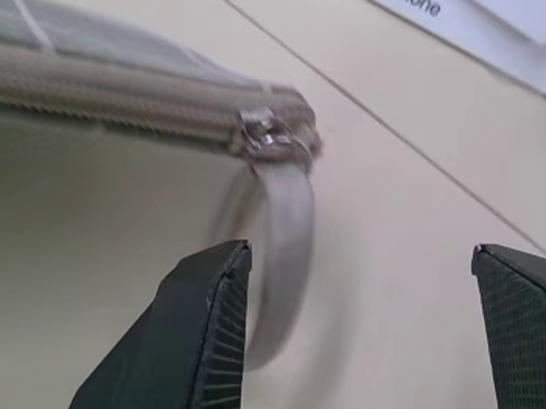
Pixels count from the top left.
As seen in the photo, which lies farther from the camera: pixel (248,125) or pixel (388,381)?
Comparing pixel (248,125) with pixel (388,381), the object at greater depth is pixel (388,381).
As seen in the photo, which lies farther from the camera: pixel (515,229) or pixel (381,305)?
Comparing pixel (515,229) with pixel (381,305), the object at greater depth is pixel (515,229).
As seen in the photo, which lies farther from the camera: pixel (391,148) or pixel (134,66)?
Comparing pixel (391,148) with pixel (134,66), the object at greater depth is pixel (391,148).
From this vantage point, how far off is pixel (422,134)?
Looking through the camera, pixel (422,134) is about 24.7 cm away.
